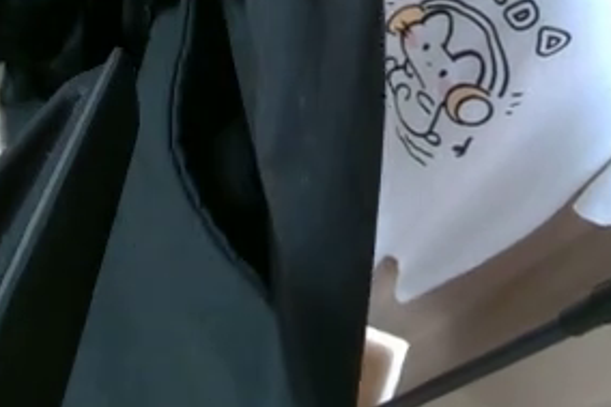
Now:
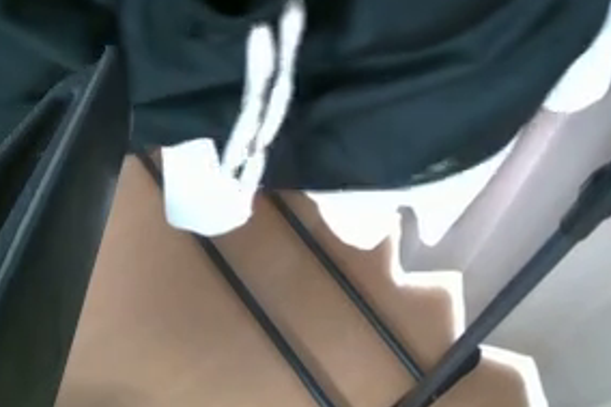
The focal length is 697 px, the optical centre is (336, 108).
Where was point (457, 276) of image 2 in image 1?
[403, 346]
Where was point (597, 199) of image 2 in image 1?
[607, 302]
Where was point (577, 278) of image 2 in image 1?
[525, 388]
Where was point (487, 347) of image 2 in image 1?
out of view
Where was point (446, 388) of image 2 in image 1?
out of view
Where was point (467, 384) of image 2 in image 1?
out of view
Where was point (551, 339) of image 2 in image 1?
out of view
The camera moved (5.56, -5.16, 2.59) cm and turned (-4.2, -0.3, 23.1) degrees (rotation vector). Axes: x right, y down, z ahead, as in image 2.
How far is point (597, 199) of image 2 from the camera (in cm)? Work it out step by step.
Same point in image 1: (607, 302)
Lens distortion: small
With the camera's turn undone = (607, 302) rotated by (4.2, 0.3, -23.1) degrees = (652, 129)
Disparity in y = 129 - 199 = -70 px
Pixels from centre = 129 - 108 = 21 px
Depth = (focal length * move down - pixels from centre * move ahead) / disparity = (697 * (-5.16) - 21 * 2.59) / (-70) = (-3596.52 - 54.39) / (-70) = -3650.91 / (-70) = 52.2 cm
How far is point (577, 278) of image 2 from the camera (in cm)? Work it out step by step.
Same point in image 1: (525, 388)
Lens distortion: small
With the camera's turn undone = (525, 388) rotated by (4.2, 0.3, -23.1) degrees = (608, 238)
Disparity in y = 238 - 278 = -40 px
Pixels from centre = 238 - 108 = 130 px
Depth = (focal length * move down - pixels from centre * move ahead) / disparity = (697 * (-5.16) - 130 * 2.59) / (-40) = (-3596.52 - 336.7) / (-40) = -3933.22 / (-40) = 98.3 cm
